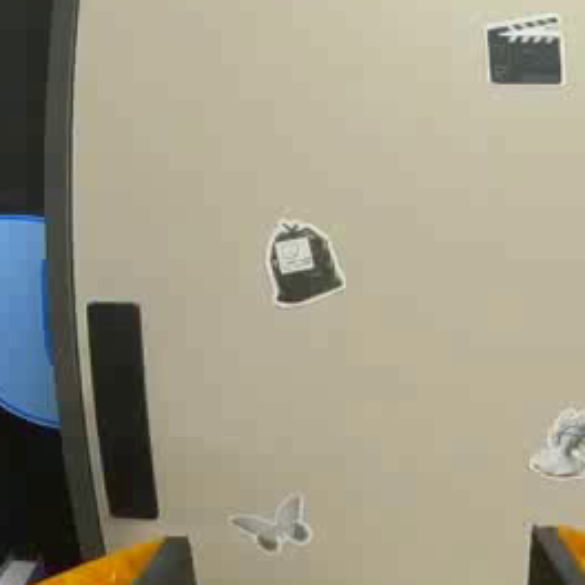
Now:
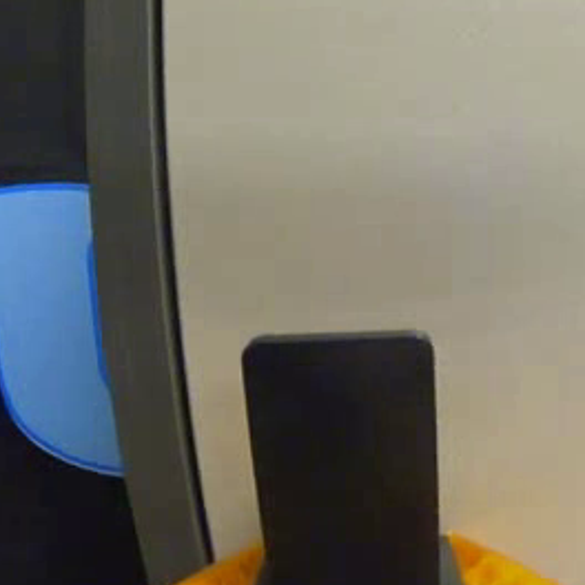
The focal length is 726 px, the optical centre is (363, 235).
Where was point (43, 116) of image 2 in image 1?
[18, 167]
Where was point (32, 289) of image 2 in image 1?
[3, 296]
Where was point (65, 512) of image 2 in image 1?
[14, 460]
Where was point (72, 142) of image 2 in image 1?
[34, 193]
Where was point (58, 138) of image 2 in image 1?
[27, 186]
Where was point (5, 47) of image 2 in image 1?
out of view
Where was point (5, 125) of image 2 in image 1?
out of view
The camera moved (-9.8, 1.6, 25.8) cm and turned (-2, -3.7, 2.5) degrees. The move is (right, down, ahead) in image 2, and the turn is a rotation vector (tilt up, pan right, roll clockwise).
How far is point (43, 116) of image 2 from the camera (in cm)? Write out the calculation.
In image 1: (18, 167)
Lens distortion: too large to triangulate
Depth by eye ≈ 61.0 cm
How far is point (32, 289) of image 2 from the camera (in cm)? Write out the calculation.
In image 1: (3, 296)
Lens distortion: too large to triangulate
Depth by eye ≈ 57.9 cm
